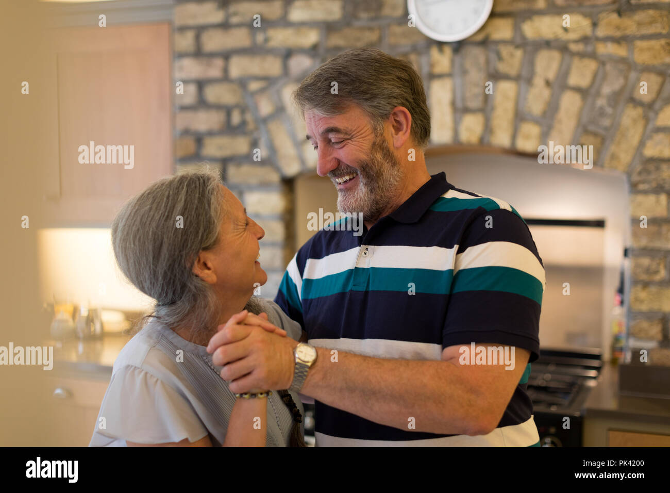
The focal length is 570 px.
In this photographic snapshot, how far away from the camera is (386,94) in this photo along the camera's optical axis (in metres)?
1.20

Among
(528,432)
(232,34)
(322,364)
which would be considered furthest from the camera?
(232,34)

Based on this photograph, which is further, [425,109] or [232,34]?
[232,34]

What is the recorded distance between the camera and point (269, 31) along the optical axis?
261 cm

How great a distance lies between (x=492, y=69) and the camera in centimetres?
234

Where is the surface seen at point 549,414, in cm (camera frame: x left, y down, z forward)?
(-79, 62, 211)

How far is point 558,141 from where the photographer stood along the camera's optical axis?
7.68ft

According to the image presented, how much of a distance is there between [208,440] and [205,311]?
0.24m

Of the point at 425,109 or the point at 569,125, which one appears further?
the point at 569,125

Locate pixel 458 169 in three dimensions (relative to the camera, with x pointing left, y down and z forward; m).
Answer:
(-0.64, -0.40, 2.96)

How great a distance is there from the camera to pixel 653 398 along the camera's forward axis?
87.7 inches

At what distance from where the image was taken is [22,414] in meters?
2.40

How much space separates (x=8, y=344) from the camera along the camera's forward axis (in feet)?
6.85

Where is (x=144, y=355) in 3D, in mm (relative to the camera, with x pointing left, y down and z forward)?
(340, 193, 1012)

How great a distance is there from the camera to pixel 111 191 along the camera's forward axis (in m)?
2.82

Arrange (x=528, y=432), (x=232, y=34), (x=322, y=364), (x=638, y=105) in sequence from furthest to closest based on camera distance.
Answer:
(x=232, y=34) → (x=638, y=105) → (x=528, y=432) → (x=322, y=364)

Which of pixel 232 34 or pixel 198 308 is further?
pixel 232 34

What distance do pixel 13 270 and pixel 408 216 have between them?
1767mm

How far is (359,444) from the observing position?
3.68ft

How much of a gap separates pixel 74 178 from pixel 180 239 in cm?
212

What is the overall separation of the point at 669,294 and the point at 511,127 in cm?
91

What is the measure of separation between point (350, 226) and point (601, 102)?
1.49m

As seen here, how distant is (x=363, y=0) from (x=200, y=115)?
0.93 meters
